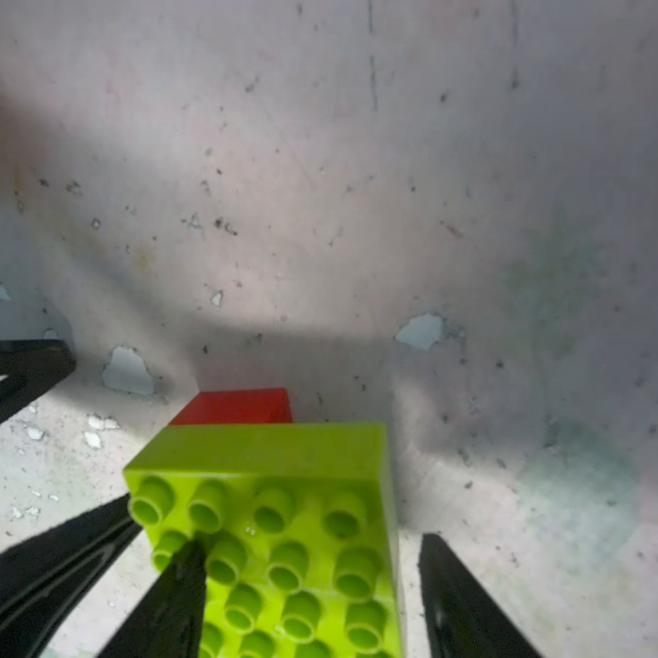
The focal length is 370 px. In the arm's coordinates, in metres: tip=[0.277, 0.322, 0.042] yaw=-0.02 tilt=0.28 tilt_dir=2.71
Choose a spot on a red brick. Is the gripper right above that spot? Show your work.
Red brick: pixel (237, 406)
Spot straight below the gripper: (306, 550)
Offset right in the image ≈ -0.027 m
Offset up in the image ≈ 0.023 m
Image right, in the arm's axes = (cos(yaw), sin(yaw)) = (cos(-0.02), sin(-0.02)) = (1.000, -0.020)
Image up, in the arm's axes = (-sin(yaw), cos(yaw)) = (0.020, 1.000)
Move = offset right · image right + offset up · image up = -0.027 · (1.000, -0.020) + 0.023 · (0.020, 1.000) = (-0.027, 0.024) m
Goal = tip + move = (0.277, 0.322) + (-0.027, 0.024) = (0.250, 0.346) m
Length of the move = √((-0.027)² + 0.024²) = 0.036 m
Lined up (within 0.02 m)? 0.036 ≥ 0.02, so no
